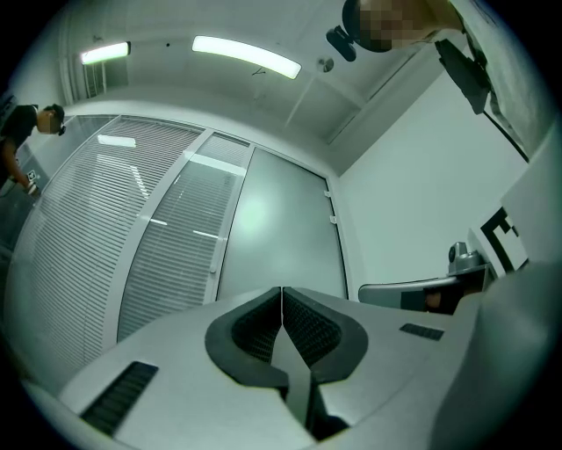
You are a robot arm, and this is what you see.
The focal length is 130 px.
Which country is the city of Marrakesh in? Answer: Marrakesh is in Morocco.
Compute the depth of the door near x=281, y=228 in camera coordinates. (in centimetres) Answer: 88.2 centimetres.
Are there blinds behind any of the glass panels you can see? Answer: Yes, there are horizontal blinds behind some of the glass panels.
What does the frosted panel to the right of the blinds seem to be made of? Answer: Frosted glass
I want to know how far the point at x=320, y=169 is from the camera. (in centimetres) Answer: 156.9 centimetres.
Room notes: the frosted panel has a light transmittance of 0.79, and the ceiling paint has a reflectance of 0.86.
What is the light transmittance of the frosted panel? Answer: The frosted panel's light transmittance is 0.79.
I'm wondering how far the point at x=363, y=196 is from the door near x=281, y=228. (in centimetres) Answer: 102.0 centimetres.
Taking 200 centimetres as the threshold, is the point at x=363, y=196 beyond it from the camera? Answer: No.
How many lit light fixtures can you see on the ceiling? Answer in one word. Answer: Two
